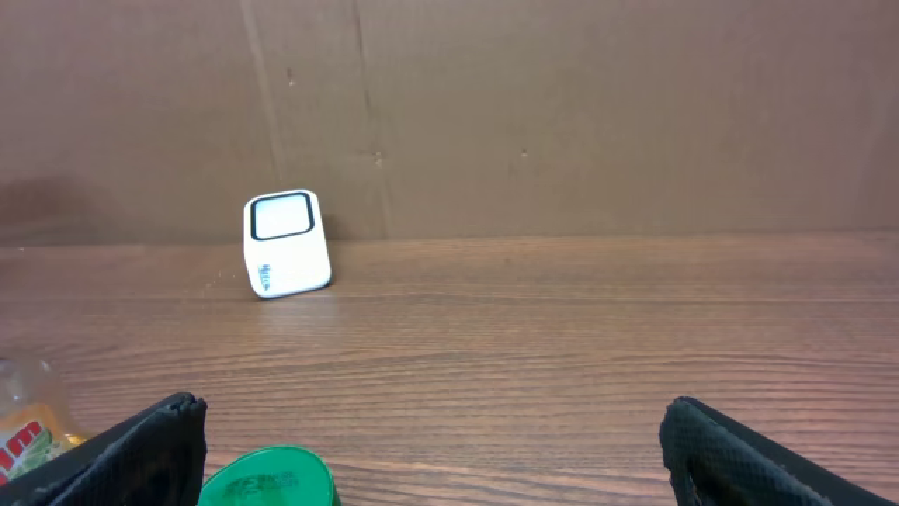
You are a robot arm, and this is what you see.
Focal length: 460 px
(1) Taking max over x of the image's centre point and the green lid, which would be picked, the centre or the object? Answer in JSON.
Solution: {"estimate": "the centre"}
(2) To blur out the green lid for privacy, which half of the image can stay sharp, right or left? Answer in JSON.
Solution: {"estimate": "right"}
